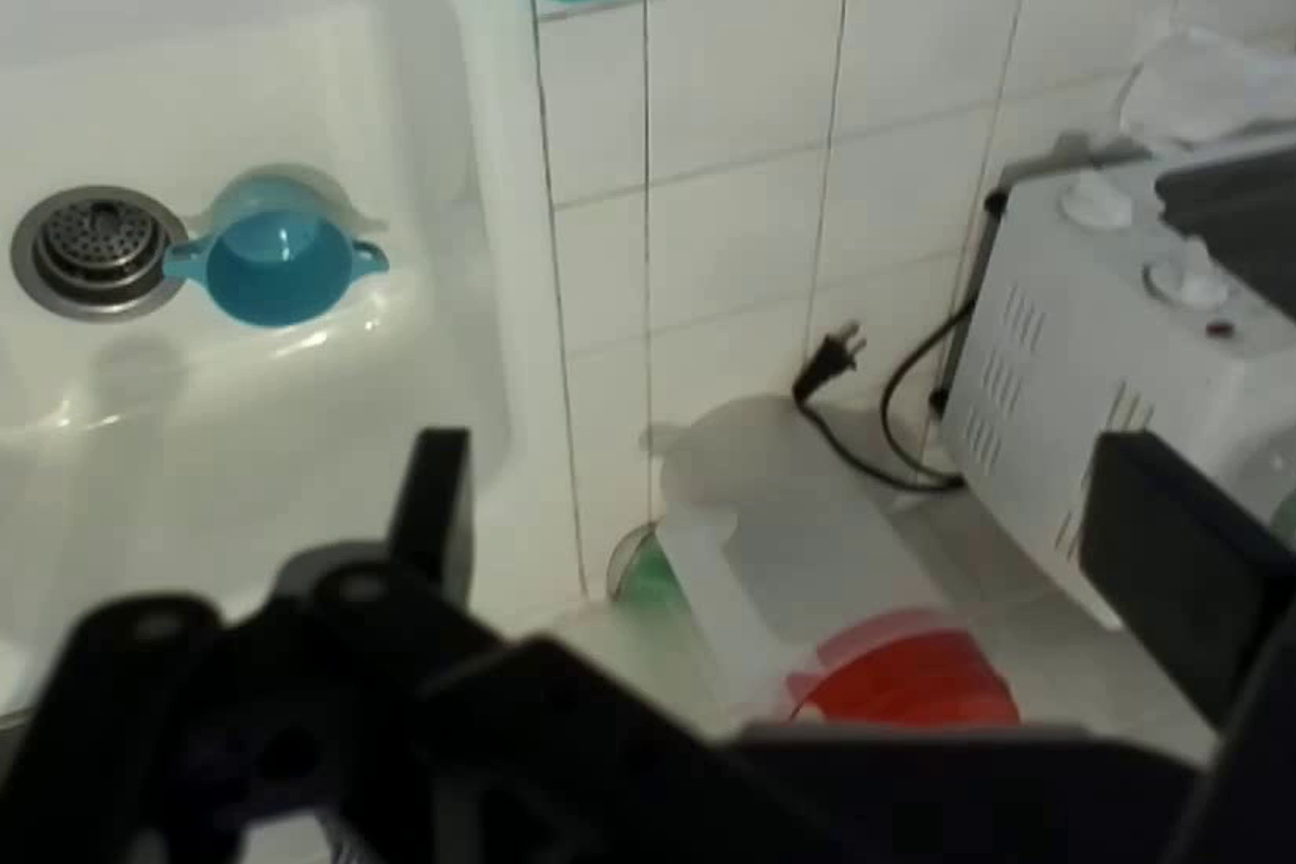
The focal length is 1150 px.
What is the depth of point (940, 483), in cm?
91.2
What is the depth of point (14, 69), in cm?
67.9
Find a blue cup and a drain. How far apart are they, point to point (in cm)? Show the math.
Blue cup: at (275, 264), depth ≈ 77.8 cm
Drain: at (95, 237), depth ≈ 76.8 cm
Gap in the image plane ≈ 11.9 cm
Depth gap = 77.8 - 76.8 = 1.0 cm
Distance = sqrt(gap in the image plane^2 + depth gap^2) = sqrt(11.9^2 + 1.0^2) = 11.9 cm
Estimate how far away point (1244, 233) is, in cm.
68.5
